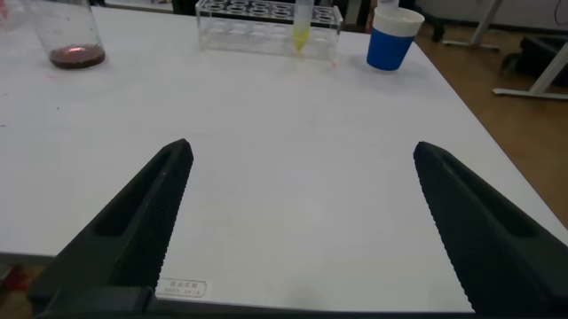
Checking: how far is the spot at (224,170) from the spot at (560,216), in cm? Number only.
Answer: 163.0
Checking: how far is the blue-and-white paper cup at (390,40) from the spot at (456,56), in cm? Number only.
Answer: 257.3
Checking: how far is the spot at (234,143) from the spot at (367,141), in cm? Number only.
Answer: 16.2
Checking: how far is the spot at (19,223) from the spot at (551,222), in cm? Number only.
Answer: 48.9
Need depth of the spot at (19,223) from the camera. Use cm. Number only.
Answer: 23.6
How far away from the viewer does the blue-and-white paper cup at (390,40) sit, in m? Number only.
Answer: 0.455
